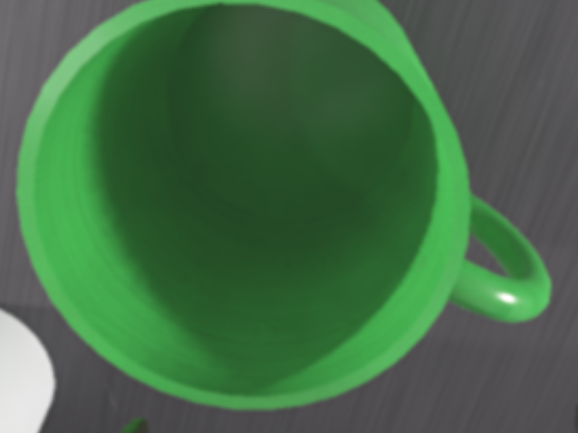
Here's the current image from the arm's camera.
- the spot at [53, 425] vs the mug at pixel [258, 193] closest: mug at pixel [258, 193]
- the spot at [129, 279] depth from viewpoint (centimetres): 17.1
- range to the spot at [534, 216] (centimetres): 24.1
- the spot at [17, 119] depth (from camera) (centimetres): 24.5
- the spot at [562, 288] depth estimate (centimetres): 25.0
- nearer to lens (the spot at [306, 269] / the spot at [214, 191]): spot at [306, 269]
